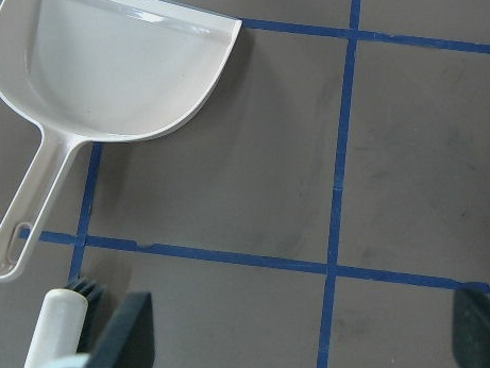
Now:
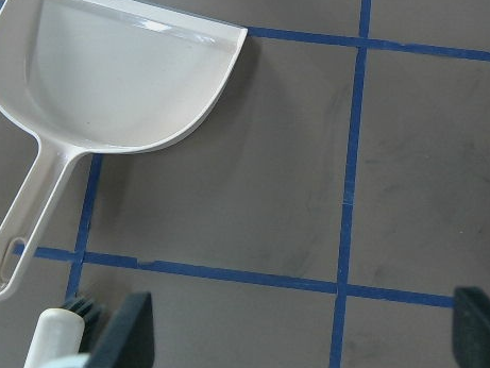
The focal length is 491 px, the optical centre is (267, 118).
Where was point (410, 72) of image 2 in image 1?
[399, 63]
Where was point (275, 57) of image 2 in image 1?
[269, 49]
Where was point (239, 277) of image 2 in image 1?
[234, 258]
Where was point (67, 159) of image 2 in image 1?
[69, 147]
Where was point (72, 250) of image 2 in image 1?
[75, 234]
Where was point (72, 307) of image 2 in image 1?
[76, 288]
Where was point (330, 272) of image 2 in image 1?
[320, 254]
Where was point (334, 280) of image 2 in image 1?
[324, 261]
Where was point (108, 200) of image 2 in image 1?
[109, 186]
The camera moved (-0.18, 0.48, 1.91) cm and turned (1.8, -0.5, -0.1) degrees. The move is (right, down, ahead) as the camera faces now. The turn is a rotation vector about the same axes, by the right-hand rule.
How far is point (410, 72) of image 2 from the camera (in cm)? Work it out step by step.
Match in image 1: (399, 63)
Lens distortion: small
Corrected for the turn = (399, 63) rotated by (-1.8, 0.5, 0.1) degrees = (403, 79)
Disparity in x = 403 - 410 = -7 px, too small to triangulate
Depth ≈ 48.6 cm
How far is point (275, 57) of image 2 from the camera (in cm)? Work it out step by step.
Match in image 1: (269, 49)
Lens distortion: small
Corrected for the turn = (269, 49) rotated by (-1.8, 0.5, 0.1) degrees = (273, 65)
Disparity in y = 65 - 57 = 8 px, too small to triangulate
Depth ≈ 49.1 cm
